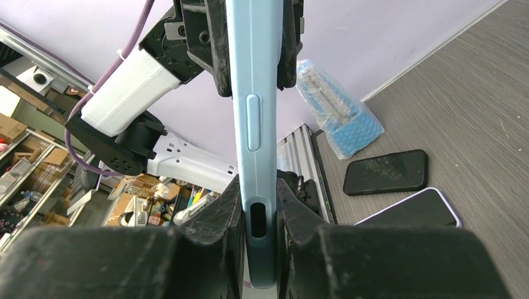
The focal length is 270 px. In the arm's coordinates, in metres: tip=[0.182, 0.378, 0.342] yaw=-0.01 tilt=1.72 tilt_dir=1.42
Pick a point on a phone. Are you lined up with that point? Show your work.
Phone: pixel (393, 172)
Spot straight below the gripper: below the image
Offset right in the image ≈ 0.017 m
Offset up in the image ≈ 0.235 m
Image right, in the arm's axes = (cos(yaw), sin(yaw)) = (cos(-0.01), sin(-0.01)) = (1.000, -0.010)
Image up, in the arm's axes = (-sin(yaw), cos(yaw)) = (0.010, 1.000)
Move = offset right × image right + offset up × image up = 0.017 × (1.000, -0.010) + 0.235 × (0.010, 1.000) = (0.019, 0.235) m
New position = tip + move = (0.182, 0.378) + (0.019, 0.235) = (0.201, 0.613) m
Distance to move = √(0.019² + 0.235²) = 0.236 m
Lined up (within 0.02 m)? 0.236 ≥ 0.02, so no
